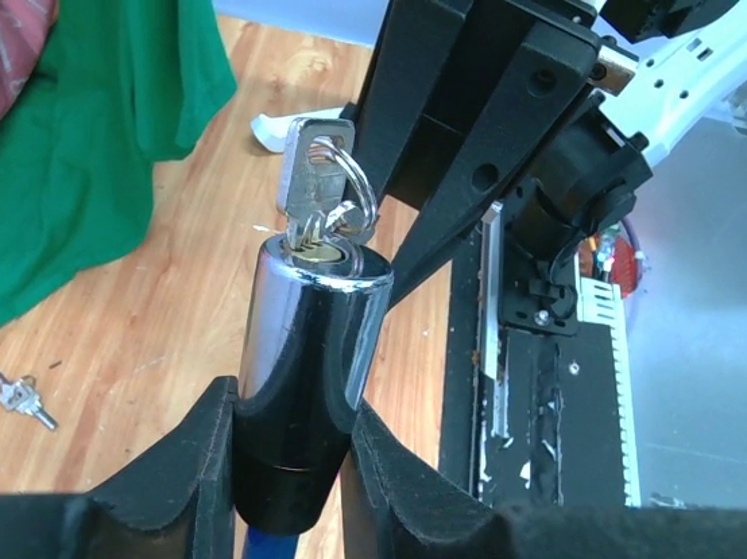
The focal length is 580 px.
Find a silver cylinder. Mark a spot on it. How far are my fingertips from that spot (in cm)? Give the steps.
Where the fingertips would meet: pixel (300, 401), depth ≈ 14.9 cm
Silver cylinder: pixel (322, 290), depth ≈ 9.9 cm
Forward = object depth − fingertip depth = 9.9 − 14.9 = -5.0 cm
Right of the fingertips ≈ 0.4 cm
Down from the fingertips ≈ -2.5 cm
Distance = √(forward² + right² + down²) = √((-5.0)² + 0.4² + (-2.5)²) = 5.6 cm
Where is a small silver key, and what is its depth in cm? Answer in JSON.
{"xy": [20, 398], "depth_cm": 43.1}
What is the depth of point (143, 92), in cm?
34.8
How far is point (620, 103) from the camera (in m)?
0.420
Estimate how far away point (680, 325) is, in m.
0.536
